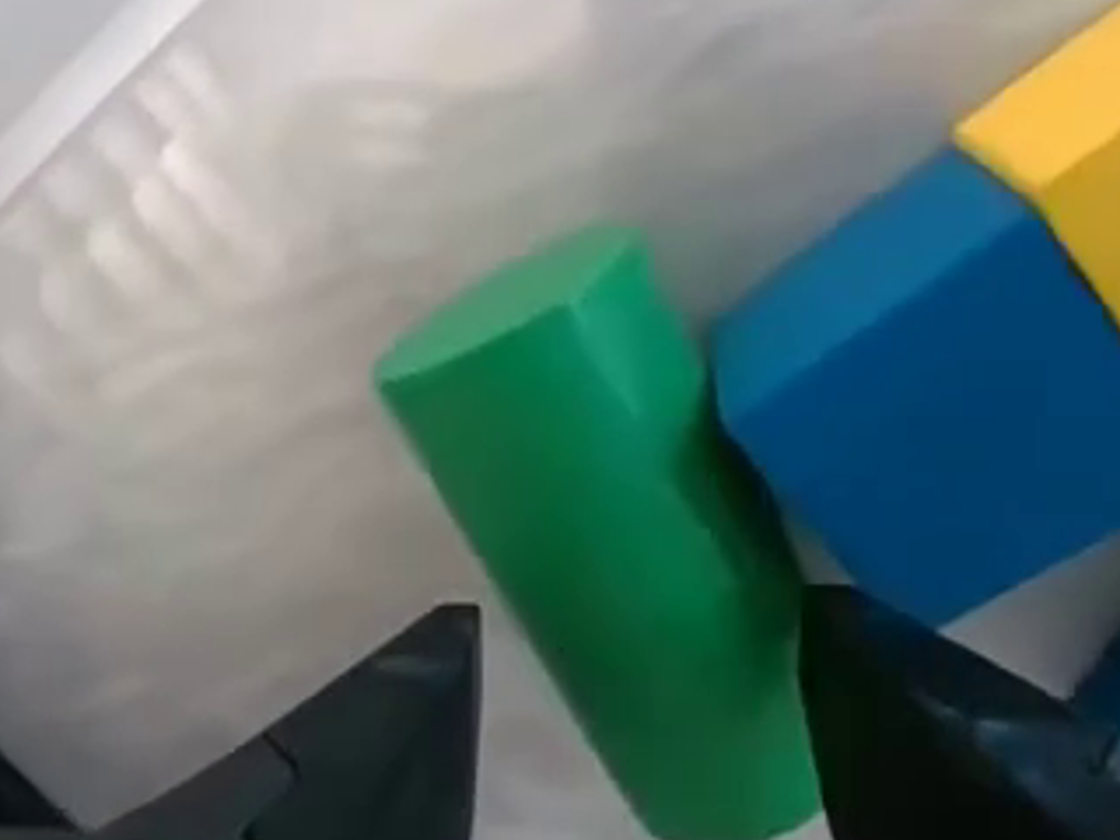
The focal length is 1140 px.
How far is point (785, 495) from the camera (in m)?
0.100
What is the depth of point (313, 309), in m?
0.131
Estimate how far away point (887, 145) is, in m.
0.115
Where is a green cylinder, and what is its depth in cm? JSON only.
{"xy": [544, 393], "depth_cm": 9.9}
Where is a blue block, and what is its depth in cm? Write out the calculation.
Position in the image: (957, 428)
Edge pixels: (793, 511), (1094, 300)
Apparent span = √((1094 − 793)² + (511 − 300)²) = 368 px
Actual span ≈ 2.9 cm
Depth = focal length × actual span / apparent span = 1140 × 2.9 / 368 = 9.0 cm
